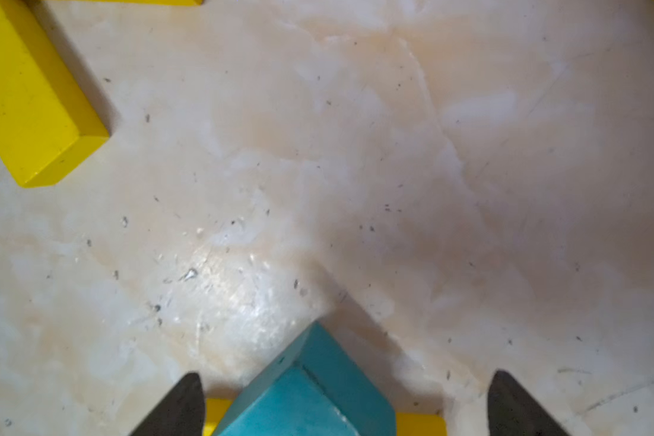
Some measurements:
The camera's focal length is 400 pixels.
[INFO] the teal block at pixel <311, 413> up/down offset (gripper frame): down 2.7 cm
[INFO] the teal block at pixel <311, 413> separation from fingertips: 3.2 cm
